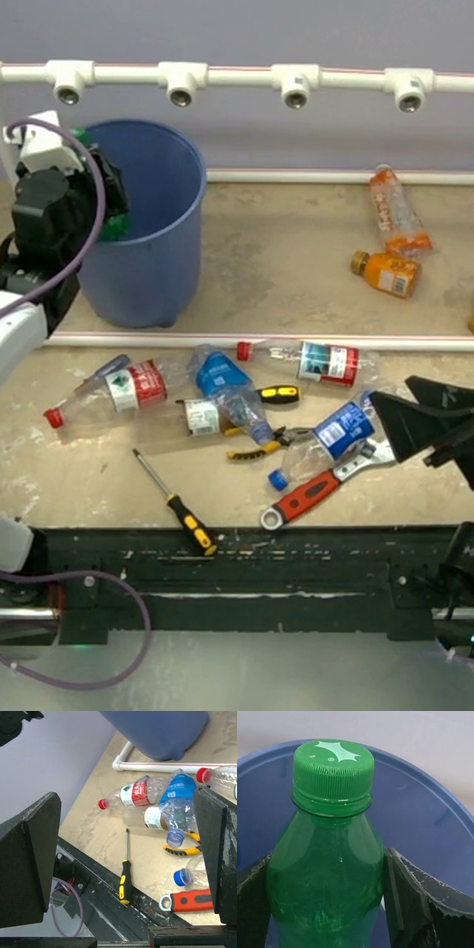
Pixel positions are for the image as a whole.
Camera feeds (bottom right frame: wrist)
For the green cap located at column 333, row 779, is its width over 2 centimeters?

yes

What depth does the camera see the green cap located at column 333, row 779 at? Roughly is fine.

The depth is 9 centimeters.

